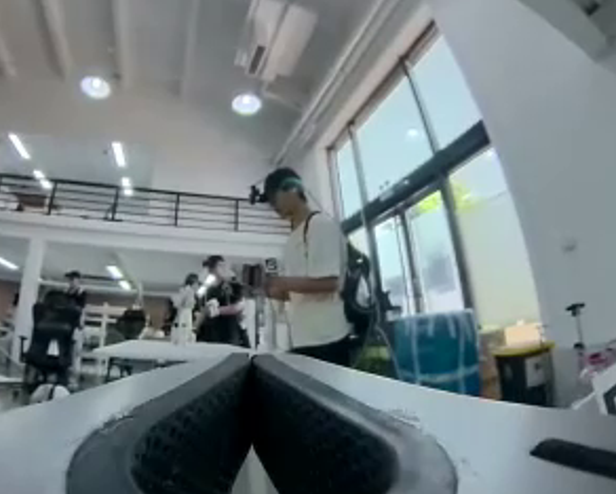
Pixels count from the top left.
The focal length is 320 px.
Prompt: Verify: the point at [205, 98] has smaller depth from the camera than the point at [283, 131].
A) No
B) Yes
Response: B) Yes

Prompt: Verify: the point at [441, 374] has smaller depth from the camera than the point at [146, 106].
A) Yes
B) No
Response: A) Yes

Prompt: How far is the point at [239, 205] from me, looking through this camera?
A) 2.7 m
B) 5.6 m
Response: B) 5.6 m

